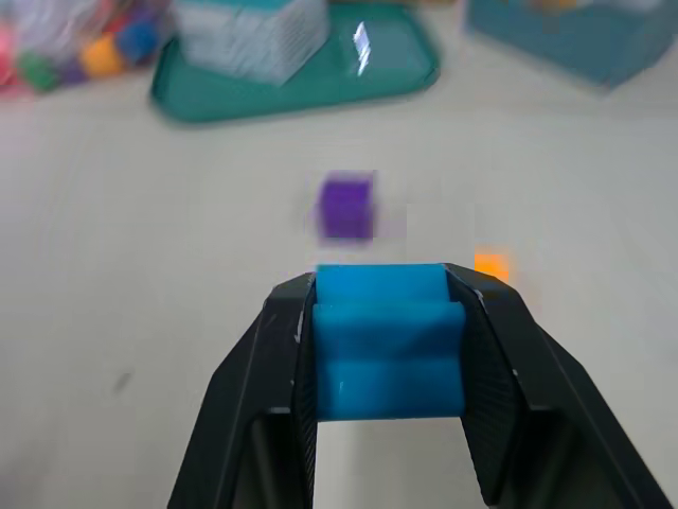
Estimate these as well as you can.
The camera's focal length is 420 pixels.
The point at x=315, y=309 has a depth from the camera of 77 millimetres.
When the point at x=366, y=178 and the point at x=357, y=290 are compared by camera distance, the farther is the point at x=366, y=178.
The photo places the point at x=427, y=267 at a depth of 89 millimetres.
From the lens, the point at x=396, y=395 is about 77 millimetres away.
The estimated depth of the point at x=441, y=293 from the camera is 85 millimetres.
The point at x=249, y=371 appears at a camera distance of 63 millimetres.
